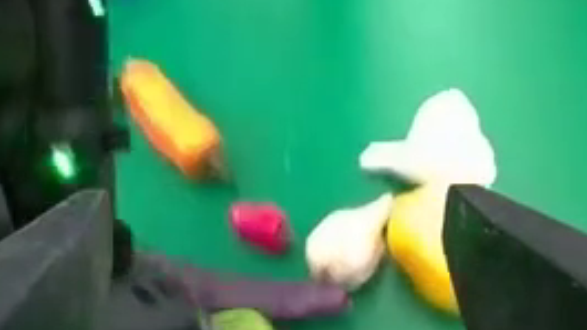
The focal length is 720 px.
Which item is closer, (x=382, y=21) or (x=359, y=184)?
(x=359, y=184)

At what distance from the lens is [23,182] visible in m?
0.26

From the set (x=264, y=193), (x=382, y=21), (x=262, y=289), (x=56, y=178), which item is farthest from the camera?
(x=382, y=21)

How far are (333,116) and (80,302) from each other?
1.337ft

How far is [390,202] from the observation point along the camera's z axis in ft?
1.40

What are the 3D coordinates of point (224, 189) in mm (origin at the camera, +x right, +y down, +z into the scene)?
(-46, 15, 471)

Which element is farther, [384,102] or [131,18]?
[131,18]

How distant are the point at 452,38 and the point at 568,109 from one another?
0.09m

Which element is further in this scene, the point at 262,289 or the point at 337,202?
the point at 337,202

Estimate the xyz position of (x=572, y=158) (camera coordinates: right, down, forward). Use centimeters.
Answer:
(16.1, -0.5, 44.4)

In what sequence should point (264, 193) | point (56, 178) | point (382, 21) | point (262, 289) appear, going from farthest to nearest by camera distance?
1. point (382, 21)
2. point (264, 193)
3. point (262, 289)
4. point (56, 178)

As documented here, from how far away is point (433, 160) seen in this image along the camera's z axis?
41.9 centimetres

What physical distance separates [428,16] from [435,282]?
22.3 cm

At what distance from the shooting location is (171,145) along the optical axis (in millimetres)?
464

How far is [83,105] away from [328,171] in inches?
8.97

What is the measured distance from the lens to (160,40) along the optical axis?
1.835 feet

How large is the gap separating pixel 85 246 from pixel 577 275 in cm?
5.6

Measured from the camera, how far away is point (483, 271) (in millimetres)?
97

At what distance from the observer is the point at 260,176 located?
47.2 centimetres

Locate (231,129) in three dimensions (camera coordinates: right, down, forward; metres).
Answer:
(-0.044, -0.025, 0.498)

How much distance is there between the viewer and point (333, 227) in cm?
40.7

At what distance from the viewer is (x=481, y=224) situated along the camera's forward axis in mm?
96

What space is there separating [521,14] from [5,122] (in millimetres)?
386
